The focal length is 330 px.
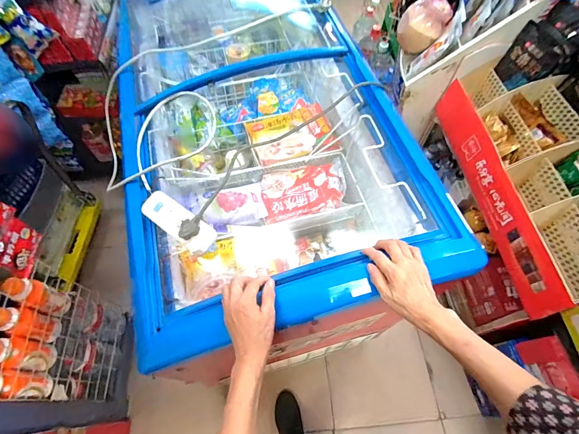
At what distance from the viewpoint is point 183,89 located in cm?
82.5

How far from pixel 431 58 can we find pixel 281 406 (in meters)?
1.417

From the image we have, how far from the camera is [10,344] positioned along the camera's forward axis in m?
0.729

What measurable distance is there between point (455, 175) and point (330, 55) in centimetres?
88.3

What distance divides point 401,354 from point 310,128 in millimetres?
965

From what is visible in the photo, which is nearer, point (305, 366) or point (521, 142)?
point (521, 142)

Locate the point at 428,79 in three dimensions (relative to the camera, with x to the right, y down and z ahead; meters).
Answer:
(0.534, -0.525, 1.262)

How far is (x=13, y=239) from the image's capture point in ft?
2.245

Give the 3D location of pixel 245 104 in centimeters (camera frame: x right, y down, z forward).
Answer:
(-14.6, -36.8, 108.1)

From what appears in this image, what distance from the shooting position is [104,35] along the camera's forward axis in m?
1.247

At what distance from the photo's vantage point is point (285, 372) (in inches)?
50.93

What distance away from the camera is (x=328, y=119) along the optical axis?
38.29 inches

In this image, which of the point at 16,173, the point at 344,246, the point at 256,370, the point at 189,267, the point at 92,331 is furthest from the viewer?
the point at 16,173

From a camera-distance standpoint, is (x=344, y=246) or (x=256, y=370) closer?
(x=256, y=370)

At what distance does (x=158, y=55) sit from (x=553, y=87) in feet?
4.138

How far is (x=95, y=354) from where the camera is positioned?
3.426 feet

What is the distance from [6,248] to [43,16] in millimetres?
815

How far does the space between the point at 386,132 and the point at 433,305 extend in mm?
399

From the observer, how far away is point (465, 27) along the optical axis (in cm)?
116.7

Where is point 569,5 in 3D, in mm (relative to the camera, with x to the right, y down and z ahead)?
(869, -657, 1023)

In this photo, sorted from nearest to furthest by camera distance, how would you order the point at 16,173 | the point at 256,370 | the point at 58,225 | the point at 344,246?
the point at 256,370 < the point at 344,246 < the point at 16,173 < the point at 58,225

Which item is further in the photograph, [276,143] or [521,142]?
[521,142]

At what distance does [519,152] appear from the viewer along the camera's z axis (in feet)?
3.536
